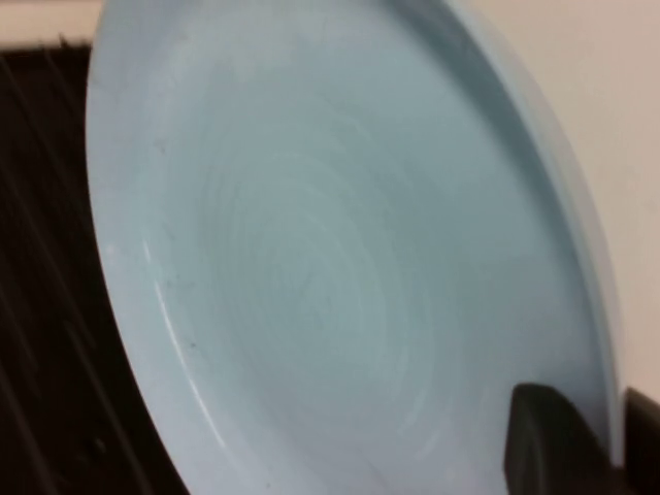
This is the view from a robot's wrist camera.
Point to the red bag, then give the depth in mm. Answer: No red bag visible.
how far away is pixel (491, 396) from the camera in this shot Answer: 135 mm.
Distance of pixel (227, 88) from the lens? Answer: 161 mm.
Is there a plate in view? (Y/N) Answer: Y.
